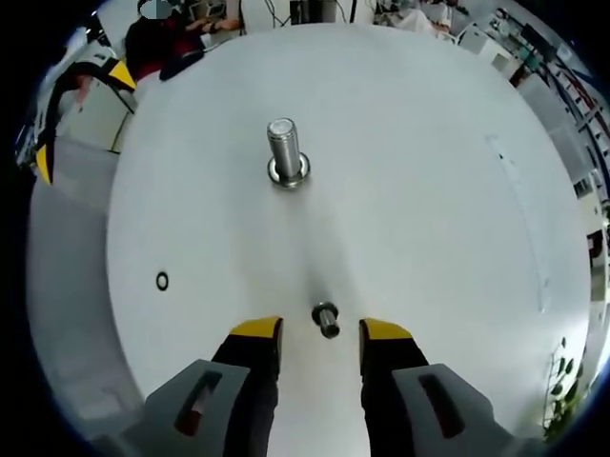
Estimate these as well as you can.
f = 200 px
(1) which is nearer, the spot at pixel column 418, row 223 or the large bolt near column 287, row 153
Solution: the large bolt near column 287, row 153
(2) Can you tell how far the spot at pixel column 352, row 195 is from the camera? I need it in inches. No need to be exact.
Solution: approx. 7in
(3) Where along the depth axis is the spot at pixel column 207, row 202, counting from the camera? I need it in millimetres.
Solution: approx. 175mm
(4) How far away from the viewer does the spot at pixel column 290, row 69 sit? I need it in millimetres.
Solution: approx. 227mm
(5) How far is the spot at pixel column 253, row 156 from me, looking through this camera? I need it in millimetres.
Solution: approx. 186mm
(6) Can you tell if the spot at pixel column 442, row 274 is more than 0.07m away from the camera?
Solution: yes
